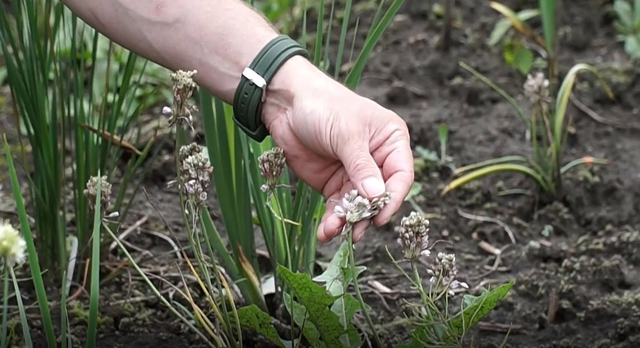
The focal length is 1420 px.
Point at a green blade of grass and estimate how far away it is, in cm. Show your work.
Pixel: (494, 171)
Edges: (444, 186), (539, 173)
Apparent span = √((539 − 444)² + (186 − 173)²) = 96 px
Actual span ≈ 8.6 cm
Depth = focal length × actual span ÷ apparent span = 1420 × 8.6 ÷ 96 = 127.2 cm
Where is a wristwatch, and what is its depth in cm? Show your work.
Pixel: (260, 84)
Edges: (240, 128), (284, 34)
Apparent span = √((284 − 240)² + (128 − 34)²) = 104 px
Actual span ≈ 6.9 cm
Depth = focal length × actual span ÷ apparent span = 1420 × 6.9 ÷ 104 = 94.2 cm
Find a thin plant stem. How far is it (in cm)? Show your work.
Pixel: (288, 252)
Edges: (274, 191), (292, 340)
Apparent span = √((292 − 274)² + (340 − 191)²) = 150 px
Actual span ≈ 10.1 cm
Depth = focal length × actual span ÷ apparent span = 1420 × 10.1 ÷ 150 = 95.6 cm
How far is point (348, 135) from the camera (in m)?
0.89
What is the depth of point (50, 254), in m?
1.09
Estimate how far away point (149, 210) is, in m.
1.26
